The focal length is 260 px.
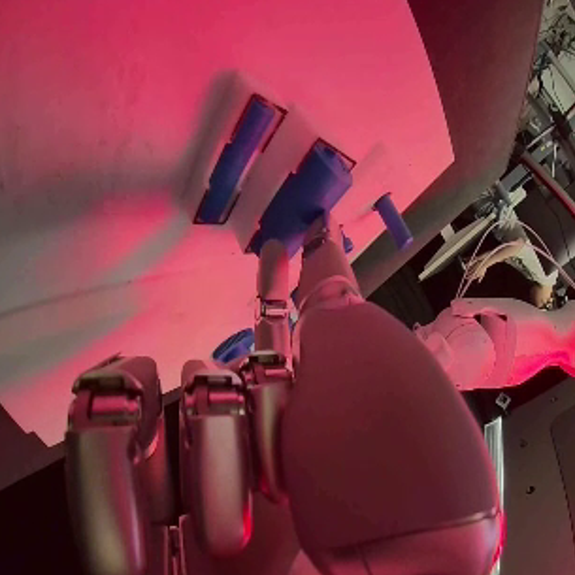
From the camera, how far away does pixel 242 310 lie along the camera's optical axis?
0.264 meters

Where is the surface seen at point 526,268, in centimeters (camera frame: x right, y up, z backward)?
(138.4, 14.8, -107.5)

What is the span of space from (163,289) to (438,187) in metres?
0.354

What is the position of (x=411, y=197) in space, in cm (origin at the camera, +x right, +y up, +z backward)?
(14.7, 9.1, -27.8)

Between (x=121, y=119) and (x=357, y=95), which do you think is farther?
(x=357, y=95)

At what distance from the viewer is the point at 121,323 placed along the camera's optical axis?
15.6 centimetres

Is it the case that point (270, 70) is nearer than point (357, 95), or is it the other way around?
point (270, 70)

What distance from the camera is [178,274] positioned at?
6.25 inches

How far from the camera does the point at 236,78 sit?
8.8 cm

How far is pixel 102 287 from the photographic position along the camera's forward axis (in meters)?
0.122

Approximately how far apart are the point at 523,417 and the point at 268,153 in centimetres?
318.4

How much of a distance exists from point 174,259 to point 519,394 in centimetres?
329.5

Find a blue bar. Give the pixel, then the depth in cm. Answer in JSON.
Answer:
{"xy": [240, 163], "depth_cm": 10.7}

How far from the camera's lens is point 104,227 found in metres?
0.099

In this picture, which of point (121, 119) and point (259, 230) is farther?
point (259, 230)

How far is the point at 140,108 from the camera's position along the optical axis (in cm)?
7.5

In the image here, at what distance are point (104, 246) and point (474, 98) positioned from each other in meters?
0.293

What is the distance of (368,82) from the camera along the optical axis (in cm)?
11.9
